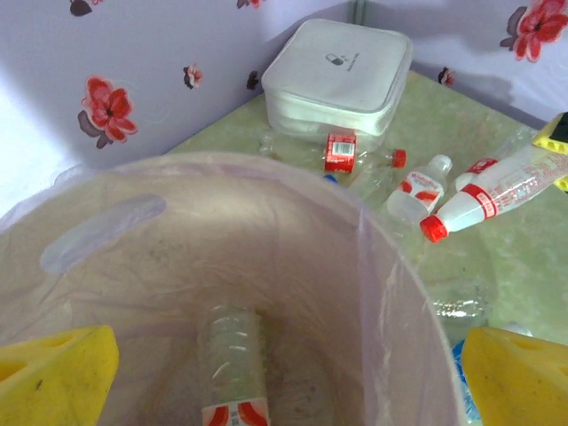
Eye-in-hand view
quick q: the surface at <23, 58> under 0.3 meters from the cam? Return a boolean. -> False
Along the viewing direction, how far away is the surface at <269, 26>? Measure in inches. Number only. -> 26.3
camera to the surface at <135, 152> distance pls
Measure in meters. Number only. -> 0.619
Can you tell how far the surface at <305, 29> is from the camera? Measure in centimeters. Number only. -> 68.3
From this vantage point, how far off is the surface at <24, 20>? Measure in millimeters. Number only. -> 409
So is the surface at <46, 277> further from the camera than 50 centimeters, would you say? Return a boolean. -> False
